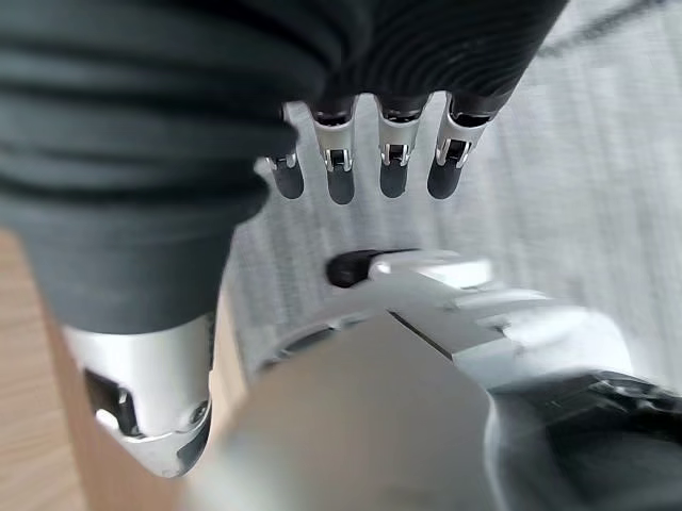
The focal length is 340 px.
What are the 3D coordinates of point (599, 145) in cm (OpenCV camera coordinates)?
(44.0, -20.4, 53.6)

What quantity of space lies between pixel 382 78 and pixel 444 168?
0.336ft

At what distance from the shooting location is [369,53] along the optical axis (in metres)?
0.063

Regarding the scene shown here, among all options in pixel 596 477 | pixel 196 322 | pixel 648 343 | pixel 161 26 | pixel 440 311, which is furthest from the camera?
pixel 648 343

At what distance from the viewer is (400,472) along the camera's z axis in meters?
0.100

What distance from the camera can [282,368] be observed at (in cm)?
14.7

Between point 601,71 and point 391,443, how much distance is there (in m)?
0.710

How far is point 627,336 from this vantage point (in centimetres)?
52.9

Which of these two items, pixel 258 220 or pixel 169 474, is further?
pixel 258 220

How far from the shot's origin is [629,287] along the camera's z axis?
1.735 feet

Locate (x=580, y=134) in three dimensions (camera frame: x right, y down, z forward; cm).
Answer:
(41.2, -22.2, 54.1)

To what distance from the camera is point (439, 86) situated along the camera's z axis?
78 millimetres

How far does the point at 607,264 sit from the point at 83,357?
0.686 meters

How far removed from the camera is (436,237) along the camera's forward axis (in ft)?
1.923

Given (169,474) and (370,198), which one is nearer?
(169,474)

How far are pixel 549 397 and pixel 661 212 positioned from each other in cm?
58.0

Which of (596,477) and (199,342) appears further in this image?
(596,477)

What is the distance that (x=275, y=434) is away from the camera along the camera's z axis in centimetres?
12.1

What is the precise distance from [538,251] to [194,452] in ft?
2.008

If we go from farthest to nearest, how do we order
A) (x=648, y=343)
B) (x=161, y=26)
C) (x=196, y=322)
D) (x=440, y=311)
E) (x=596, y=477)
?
(x=648, y=343) → (x=440, y=311) → (x=596, y=477) → (x=196, y=322) → (x=161, y=26)

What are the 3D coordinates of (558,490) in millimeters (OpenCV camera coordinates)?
(83, 78, 118)

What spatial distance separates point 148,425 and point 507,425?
0.329ft

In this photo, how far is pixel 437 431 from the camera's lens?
0.107 metres
